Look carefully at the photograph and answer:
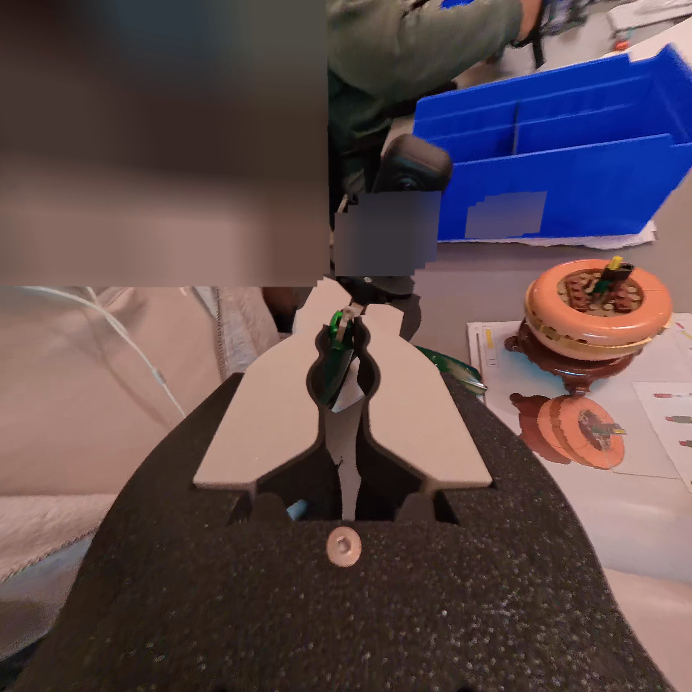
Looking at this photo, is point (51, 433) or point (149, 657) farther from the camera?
point (51, 433)

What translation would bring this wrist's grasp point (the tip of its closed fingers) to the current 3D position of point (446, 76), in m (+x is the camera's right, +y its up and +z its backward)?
(0.219, 0.572, -0.484)

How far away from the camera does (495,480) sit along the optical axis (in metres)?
0.064

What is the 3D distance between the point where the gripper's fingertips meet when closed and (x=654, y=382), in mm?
255

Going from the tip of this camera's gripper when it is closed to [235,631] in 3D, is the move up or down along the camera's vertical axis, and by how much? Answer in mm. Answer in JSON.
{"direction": "down", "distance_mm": 50}

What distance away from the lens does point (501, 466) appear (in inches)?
2.61

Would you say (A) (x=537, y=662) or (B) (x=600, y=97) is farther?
(B) (x=600, y=97)

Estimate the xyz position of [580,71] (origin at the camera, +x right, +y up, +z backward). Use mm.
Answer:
(288, 337, -357)

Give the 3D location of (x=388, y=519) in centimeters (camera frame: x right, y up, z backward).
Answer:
(3.2, -12.9, -21.6)

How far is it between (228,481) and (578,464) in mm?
238

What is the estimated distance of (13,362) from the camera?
0.543 ft

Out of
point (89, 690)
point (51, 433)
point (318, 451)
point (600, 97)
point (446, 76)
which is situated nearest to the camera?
point (89, 690)

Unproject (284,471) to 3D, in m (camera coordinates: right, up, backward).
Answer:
(-0.014, -0.028, -0.065)

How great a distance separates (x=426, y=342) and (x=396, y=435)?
243mm

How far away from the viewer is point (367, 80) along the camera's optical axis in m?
0.645

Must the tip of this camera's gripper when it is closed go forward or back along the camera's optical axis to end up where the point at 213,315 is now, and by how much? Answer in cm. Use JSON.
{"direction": "forward", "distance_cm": 11.9}

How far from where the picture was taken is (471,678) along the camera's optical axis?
3.7 cm

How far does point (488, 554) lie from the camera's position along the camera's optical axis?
0.159 ft

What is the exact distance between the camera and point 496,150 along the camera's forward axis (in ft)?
1.456

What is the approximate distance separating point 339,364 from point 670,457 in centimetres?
23.4

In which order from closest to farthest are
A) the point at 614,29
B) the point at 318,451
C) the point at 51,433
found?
the point at 318,451 < the point at 51,433 < the point at 614,29

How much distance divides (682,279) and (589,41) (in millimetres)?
819

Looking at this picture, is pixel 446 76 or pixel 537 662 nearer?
pixel 537 662

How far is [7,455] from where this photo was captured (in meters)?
0.158

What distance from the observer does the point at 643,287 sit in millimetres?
195

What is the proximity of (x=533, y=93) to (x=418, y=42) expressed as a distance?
1.162 ft

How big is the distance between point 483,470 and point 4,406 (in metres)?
0.239
